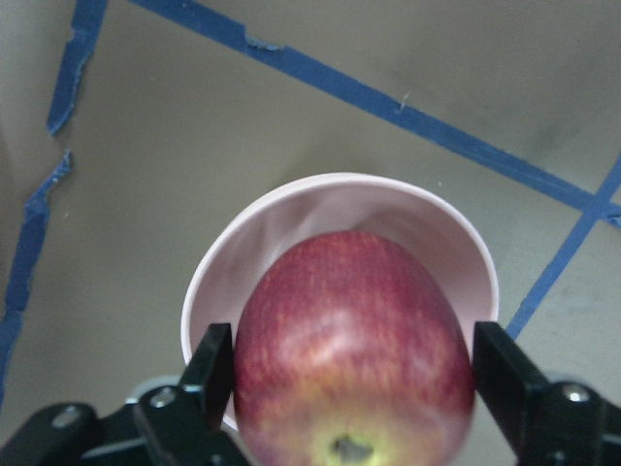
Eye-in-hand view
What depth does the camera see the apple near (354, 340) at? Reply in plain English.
Depth: 123mm.
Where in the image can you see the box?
I can't find the box in this picture.
